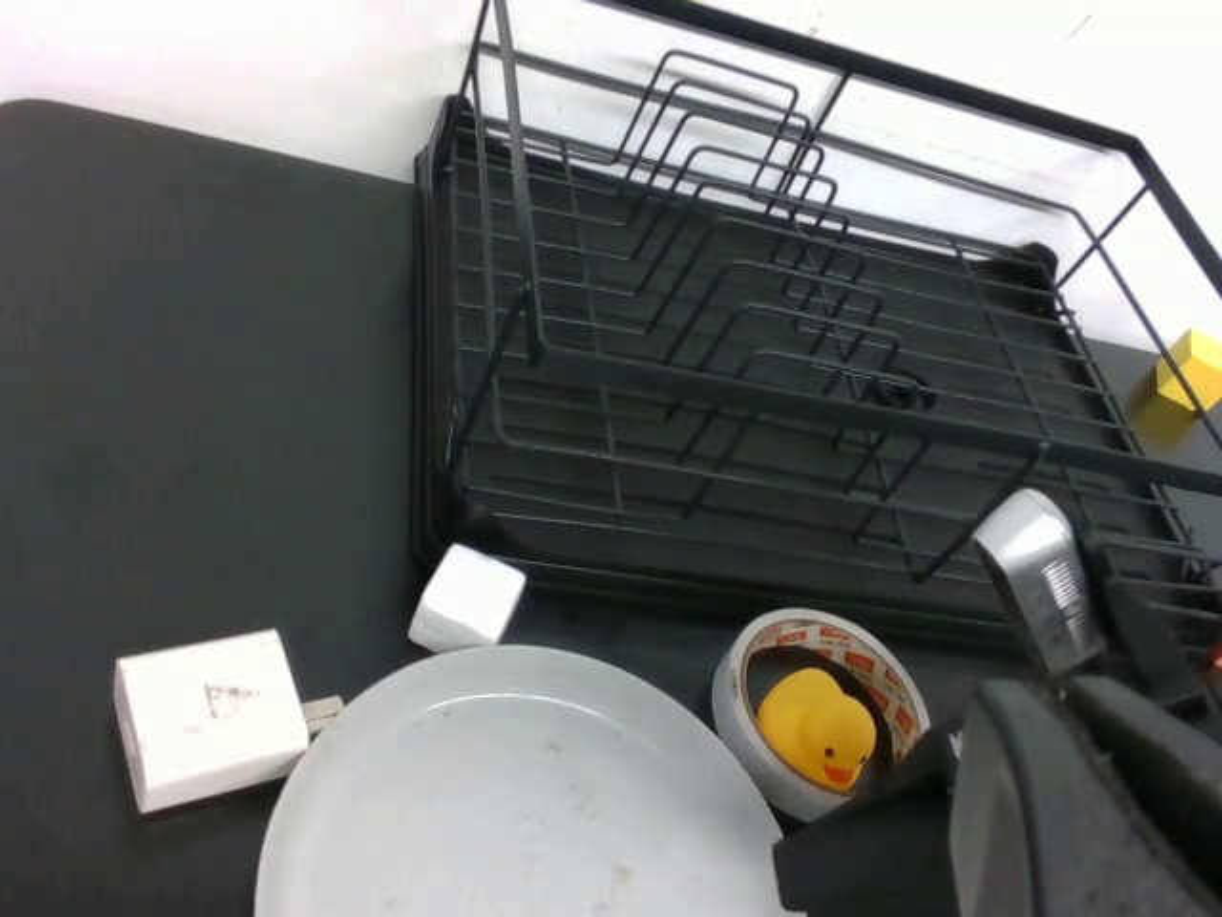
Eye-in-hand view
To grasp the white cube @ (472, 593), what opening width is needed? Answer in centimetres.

About 3.5 cm

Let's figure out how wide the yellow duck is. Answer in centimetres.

About 4.9 cm

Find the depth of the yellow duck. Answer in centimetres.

About 46.9 cm

